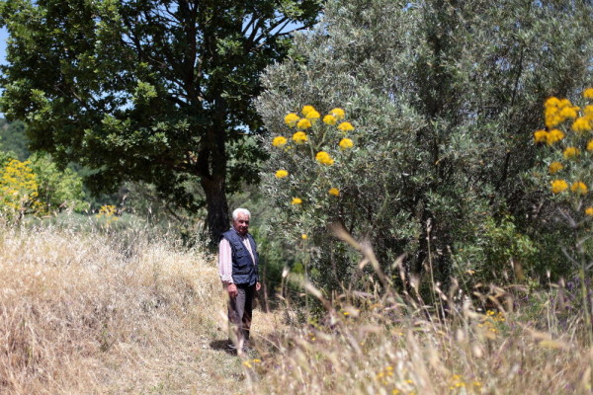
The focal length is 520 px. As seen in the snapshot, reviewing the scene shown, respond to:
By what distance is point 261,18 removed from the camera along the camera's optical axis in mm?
11812

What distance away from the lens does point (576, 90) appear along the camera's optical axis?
22.8 ft

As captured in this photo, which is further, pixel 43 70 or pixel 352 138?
pixel 43 70

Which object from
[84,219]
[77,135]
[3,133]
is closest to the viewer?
[77,135]

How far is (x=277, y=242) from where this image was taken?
32.9ft

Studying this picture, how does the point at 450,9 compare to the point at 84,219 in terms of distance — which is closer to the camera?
the point at 450,9

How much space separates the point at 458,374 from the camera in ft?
11.5

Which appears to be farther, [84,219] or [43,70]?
[84,219]

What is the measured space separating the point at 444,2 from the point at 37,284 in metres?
6.45

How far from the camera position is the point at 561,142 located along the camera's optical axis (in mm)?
6332

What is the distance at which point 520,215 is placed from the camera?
7434 mm

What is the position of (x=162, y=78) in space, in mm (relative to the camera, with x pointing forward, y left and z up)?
(11234, 2908, 2586)

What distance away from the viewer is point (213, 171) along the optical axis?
12.5m

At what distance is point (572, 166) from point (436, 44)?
2.32m

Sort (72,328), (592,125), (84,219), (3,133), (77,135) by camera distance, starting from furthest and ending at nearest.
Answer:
(3,133) → (84,219) → (77,135) → (72,328) → (592,125)

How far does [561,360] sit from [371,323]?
4.67 ft

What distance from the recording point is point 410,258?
7.55 meters

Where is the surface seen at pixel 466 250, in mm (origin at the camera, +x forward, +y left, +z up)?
(6371, -2100, -651)

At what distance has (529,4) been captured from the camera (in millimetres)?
6945

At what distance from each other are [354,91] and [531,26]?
2504 mm

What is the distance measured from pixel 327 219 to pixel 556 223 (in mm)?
3227

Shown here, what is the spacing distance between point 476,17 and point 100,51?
23.4 ft

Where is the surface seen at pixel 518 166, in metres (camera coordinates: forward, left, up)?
(7.13, -3.06, 0.43)
